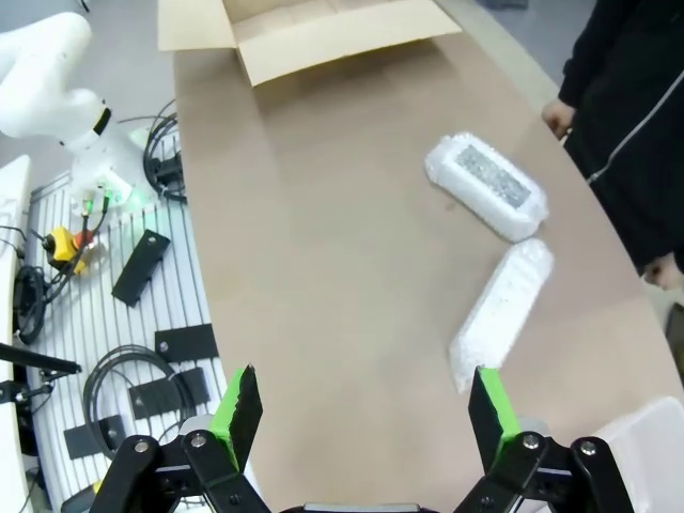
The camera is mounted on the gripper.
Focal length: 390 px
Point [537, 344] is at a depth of 44.4 centimeters.
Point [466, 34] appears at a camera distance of 66.5 centimeters.
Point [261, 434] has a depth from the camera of 43.2 centimeters.
